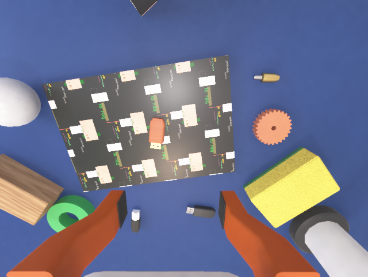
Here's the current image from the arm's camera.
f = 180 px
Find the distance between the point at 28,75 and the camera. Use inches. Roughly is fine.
around 9 inches
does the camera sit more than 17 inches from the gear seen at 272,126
no
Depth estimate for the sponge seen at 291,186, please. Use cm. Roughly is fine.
around 24 centimetres
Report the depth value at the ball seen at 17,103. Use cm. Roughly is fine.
around 19 centimetres
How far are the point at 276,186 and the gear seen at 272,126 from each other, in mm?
around 82 millimetres
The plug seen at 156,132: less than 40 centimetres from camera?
yes
